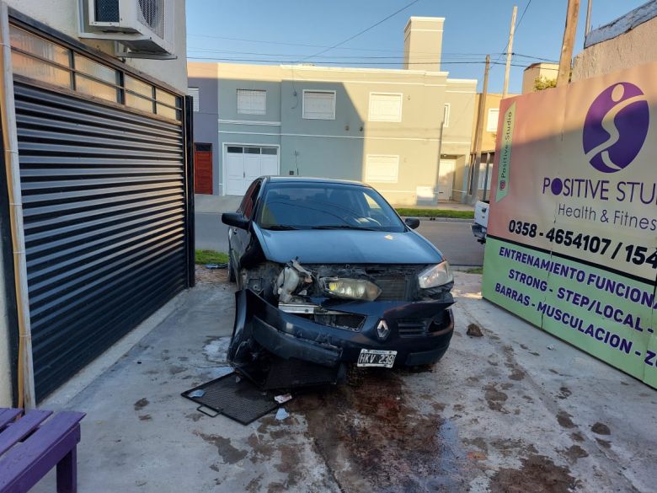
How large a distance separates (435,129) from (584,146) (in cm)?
1807

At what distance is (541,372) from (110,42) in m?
5.00

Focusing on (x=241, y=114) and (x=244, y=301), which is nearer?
(x=244, y=301)

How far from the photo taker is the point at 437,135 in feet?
72.2

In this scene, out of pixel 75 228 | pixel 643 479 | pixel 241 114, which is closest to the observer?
pixel 643 479

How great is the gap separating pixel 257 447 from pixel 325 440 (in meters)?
0.46

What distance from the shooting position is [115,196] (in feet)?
14.2

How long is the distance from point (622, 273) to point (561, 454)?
2092mm

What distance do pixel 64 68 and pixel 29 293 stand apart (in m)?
1.72

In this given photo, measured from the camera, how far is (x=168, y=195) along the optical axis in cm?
571

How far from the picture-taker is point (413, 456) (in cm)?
287

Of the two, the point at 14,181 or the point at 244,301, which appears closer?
the point at 14,181

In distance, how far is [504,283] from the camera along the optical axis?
19.7ft

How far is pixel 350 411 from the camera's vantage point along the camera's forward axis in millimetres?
3379

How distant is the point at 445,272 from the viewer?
3.69 meters

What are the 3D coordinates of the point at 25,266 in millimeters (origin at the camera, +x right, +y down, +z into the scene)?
(-1987, 133, 2926)

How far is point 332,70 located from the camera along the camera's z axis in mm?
21344

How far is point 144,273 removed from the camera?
4984mm

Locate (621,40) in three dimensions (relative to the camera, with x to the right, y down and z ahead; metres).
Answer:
(3.49, -2.45, 5.31)

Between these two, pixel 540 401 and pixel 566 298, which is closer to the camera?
pixel 540 401

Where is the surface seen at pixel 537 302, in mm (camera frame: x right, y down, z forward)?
(2513, 677, 5352)

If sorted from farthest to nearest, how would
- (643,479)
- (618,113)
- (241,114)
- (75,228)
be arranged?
(241,114) > (618,113) > (75,228) > (643,479)

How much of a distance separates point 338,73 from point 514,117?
671 inches
